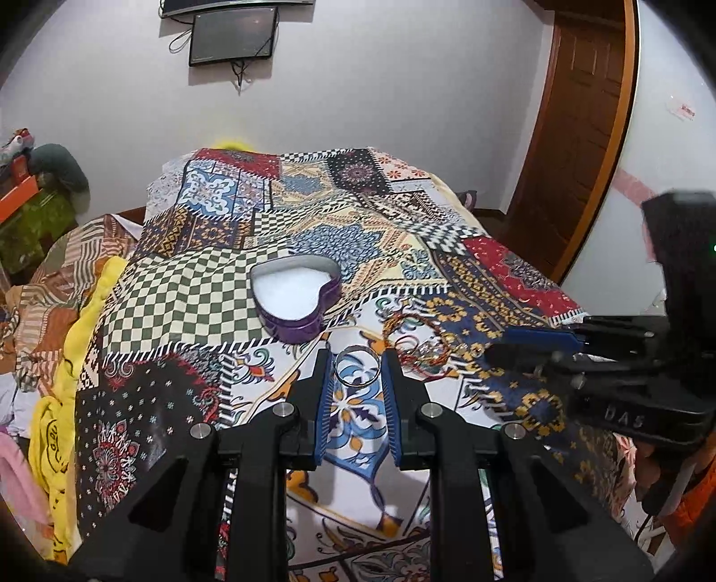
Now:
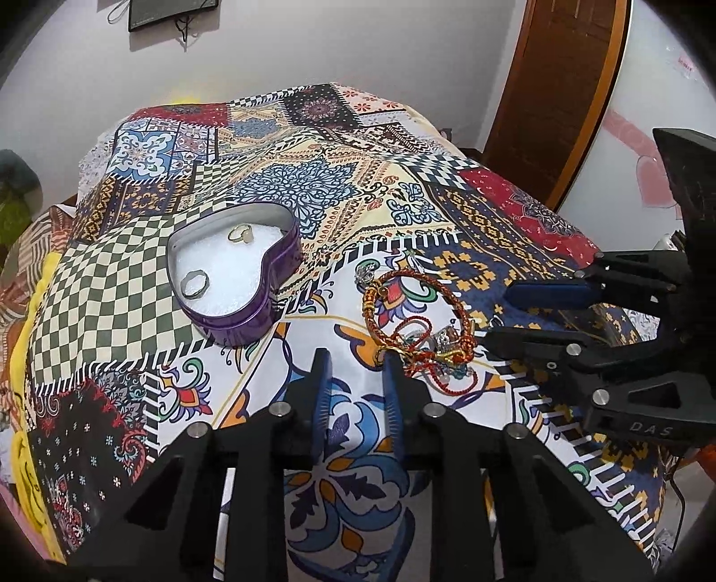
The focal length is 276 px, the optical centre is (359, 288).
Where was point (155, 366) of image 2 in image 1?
[231, 351]
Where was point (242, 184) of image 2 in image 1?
[299, 238]
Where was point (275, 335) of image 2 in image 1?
[321, 338]
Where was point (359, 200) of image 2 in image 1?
[383, 260]
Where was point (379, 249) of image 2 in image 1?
[392, 292]
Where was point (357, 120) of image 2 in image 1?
[389, 186]
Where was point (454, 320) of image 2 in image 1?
[433, 337]
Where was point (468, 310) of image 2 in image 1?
[443, 332]
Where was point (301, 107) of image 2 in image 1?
[342, 169]
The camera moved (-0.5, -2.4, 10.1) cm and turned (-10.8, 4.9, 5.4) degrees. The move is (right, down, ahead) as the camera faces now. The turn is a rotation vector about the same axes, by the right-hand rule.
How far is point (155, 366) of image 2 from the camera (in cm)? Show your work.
Match in image 1: (231, 351)
Lens distortion: too large to triangulate
Depth by eye ≈ 14.3 cm
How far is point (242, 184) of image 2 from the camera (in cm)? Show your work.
Match in image 1: (299, 238)
Lens distortion: too large to triangulate
Depth by eye ≈ 25.0 cm
